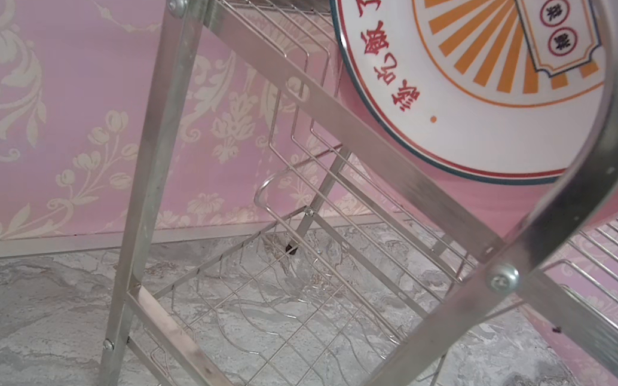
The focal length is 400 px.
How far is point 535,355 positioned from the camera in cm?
68.6

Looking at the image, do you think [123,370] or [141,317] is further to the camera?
[123,370]

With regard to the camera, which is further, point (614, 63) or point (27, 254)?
point (27, 254)

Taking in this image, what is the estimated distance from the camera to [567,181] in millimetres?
116

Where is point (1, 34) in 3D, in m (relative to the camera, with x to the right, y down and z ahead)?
(-0.241, -0.113, 0.328)

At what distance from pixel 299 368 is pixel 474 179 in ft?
1.039

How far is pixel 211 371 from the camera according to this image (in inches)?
9.82

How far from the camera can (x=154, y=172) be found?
0.721 feet

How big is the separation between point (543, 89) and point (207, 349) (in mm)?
379

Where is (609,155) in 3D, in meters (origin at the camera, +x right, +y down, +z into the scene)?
(0.081, -0.009, 0.110)

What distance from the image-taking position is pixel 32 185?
417mm

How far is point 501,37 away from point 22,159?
420 millimetres

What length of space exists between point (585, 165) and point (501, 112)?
131 millimetres

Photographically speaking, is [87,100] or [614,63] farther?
[87,100]

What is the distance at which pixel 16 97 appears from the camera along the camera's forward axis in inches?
14.19

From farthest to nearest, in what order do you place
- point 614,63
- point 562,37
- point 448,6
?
point 448,6 > point 562,37 > point 614,63

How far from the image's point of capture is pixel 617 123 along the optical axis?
107 mm

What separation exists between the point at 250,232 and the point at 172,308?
6.98 inches

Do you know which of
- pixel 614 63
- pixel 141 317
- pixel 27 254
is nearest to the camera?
pixel 614 63

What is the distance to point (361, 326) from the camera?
21.67 inches

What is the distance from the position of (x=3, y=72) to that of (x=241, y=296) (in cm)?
31.4

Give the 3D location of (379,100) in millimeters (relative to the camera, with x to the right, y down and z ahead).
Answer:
(44, -53, 259)

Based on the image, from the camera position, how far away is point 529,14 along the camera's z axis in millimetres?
221
